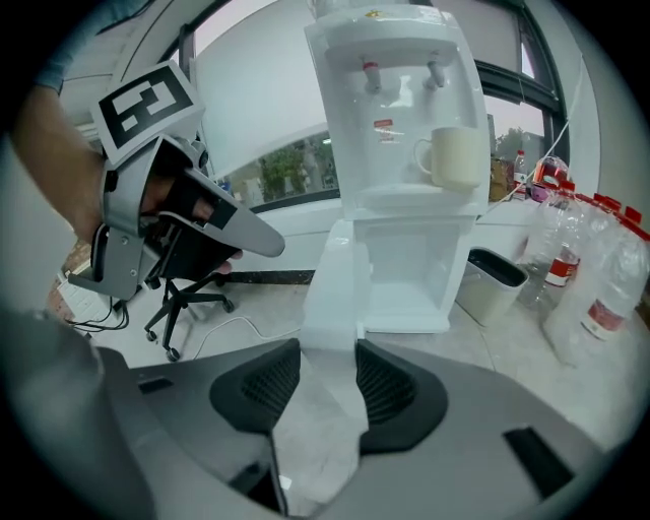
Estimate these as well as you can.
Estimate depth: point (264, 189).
1030 millimetres.
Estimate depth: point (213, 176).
985 millimetres.
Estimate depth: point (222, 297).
757 millimetres.
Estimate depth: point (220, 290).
994 millimetres.
